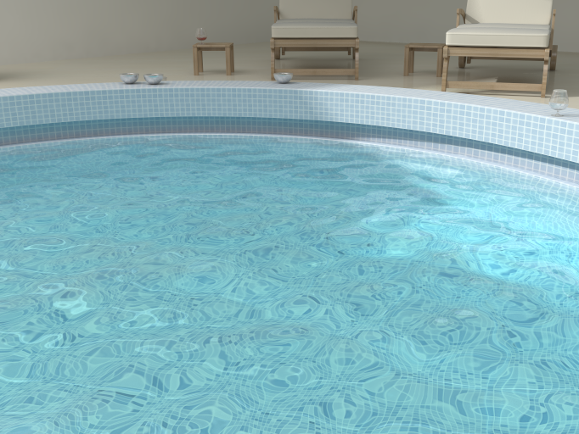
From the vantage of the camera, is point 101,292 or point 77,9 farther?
point 77,9

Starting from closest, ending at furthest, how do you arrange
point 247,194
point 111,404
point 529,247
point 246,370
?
point 111,404 < point 246,370 < point 529,247 < point 247,194

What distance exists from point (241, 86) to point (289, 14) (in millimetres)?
2307

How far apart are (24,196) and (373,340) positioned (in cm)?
231

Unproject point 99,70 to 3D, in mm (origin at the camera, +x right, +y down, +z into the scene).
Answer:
(-1735, -1338, 6997)

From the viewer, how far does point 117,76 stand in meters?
6.55

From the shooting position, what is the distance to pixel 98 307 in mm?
2515

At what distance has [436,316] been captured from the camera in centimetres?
240

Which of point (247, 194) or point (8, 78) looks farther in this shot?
point (8, 78)

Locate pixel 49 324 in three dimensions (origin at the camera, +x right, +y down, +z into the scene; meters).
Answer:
(-0.76, 0.34, 2.39)

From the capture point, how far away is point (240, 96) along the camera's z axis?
17.2 ft

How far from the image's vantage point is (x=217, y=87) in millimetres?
5254

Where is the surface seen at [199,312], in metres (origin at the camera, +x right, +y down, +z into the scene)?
(-0.29, 0.31, 2.46)

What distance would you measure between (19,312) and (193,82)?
3.27 m

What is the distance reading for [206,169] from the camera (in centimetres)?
438

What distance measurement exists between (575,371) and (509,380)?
20 centimetres

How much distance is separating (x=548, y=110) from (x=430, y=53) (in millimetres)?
4449

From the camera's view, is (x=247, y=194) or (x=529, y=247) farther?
(x=247, y=194)

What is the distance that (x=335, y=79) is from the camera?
6283 mm

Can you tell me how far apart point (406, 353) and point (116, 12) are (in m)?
7.14

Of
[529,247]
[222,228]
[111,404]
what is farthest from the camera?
[222,228]

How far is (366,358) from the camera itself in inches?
84.2

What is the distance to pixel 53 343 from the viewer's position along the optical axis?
7.42ft
